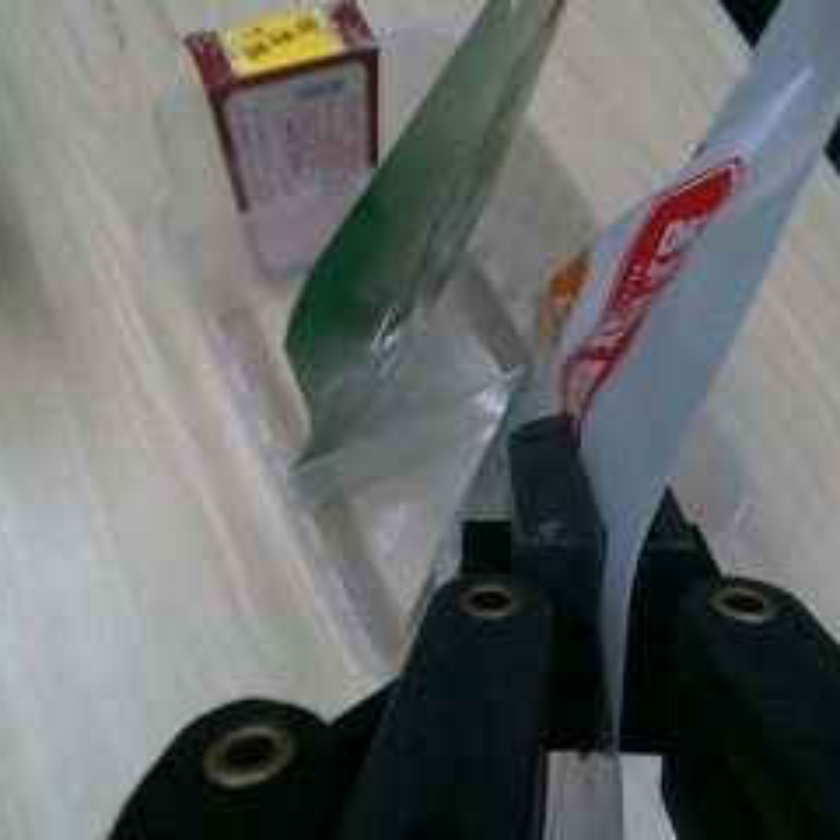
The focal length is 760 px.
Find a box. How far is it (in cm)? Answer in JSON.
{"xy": [288, 68], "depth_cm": 24.6}
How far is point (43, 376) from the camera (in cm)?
32.3
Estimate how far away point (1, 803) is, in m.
0.268
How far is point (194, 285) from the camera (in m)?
0.314
